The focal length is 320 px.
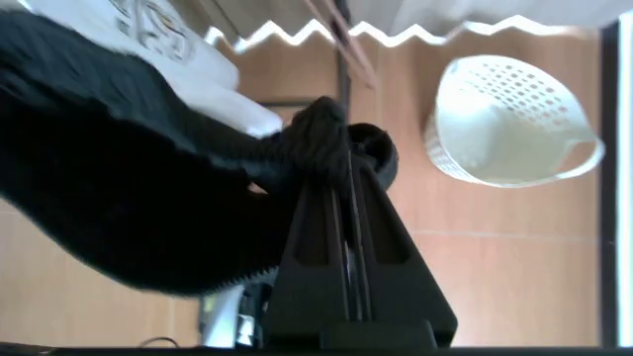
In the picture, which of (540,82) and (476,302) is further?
(476,302)

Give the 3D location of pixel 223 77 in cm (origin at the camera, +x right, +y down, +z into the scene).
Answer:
(-24.0, -26.4, 85.2)

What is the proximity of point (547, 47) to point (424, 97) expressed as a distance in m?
0.50

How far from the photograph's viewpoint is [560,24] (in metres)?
1.18

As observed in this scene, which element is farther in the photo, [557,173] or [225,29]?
[225,29]

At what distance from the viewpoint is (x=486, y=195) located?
1.23 m

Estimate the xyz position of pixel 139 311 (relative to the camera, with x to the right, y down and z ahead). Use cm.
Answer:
(-72.5, 56.4, 133.5)

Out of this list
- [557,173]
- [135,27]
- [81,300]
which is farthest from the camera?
[81,300]

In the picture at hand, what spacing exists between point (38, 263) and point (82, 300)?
0.27m

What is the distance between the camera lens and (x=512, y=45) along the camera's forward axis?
49.11 inches

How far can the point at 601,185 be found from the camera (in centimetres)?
117.9

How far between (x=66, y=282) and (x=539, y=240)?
194.1 cm

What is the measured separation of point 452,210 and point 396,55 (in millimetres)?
651

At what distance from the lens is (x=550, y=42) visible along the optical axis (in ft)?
4.04

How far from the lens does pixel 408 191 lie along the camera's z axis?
126.3 centimetres

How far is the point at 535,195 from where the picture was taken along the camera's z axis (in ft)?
3.98

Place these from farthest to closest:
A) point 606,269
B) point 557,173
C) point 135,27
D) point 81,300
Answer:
point 81,300, point 606,269, point 557,173, point 135,27

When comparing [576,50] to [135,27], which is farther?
[576,50]

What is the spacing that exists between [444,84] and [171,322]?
1.36 metres

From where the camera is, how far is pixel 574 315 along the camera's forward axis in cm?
116.9

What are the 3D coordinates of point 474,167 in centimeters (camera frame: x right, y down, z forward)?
(61.4, -3.6, 122.6)

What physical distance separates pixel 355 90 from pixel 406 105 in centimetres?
20.9

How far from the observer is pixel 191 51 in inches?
27.02
